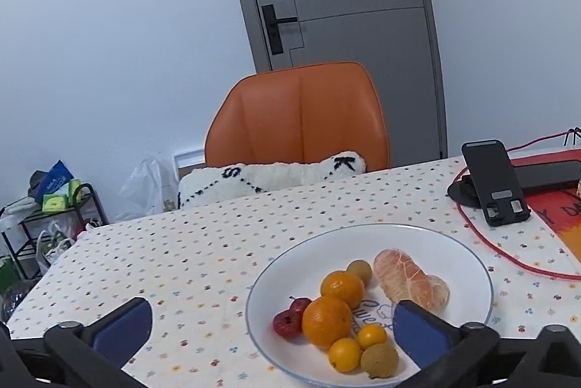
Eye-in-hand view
The real width of the orange fruit at pixel (326, 319) is roughly 4.2 cm.
Taking depth into account, the small red fruit at pixel (286, 321) and the white plate at pixel (298, 273) are 7.2 cm apart.
In this image, the depth of the white plate is roughly 36.9 cm.
